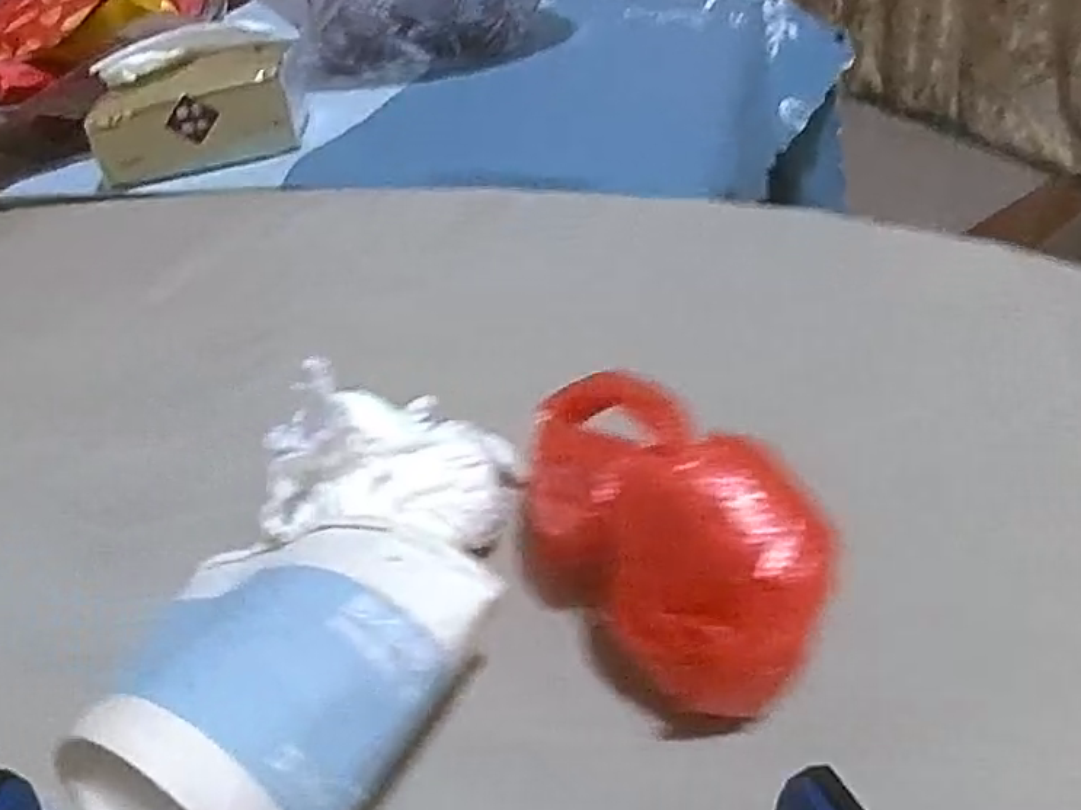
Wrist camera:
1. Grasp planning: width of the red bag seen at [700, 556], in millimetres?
around 49 millimetres
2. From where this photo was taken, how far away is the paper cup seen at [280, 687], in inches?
around 6.1 inches
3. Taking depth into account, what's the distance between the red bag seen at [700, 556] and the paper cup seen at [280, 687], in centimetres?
around 8.4 centimetres
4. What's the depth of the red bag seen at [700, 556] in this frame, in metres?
around 0.169 metres
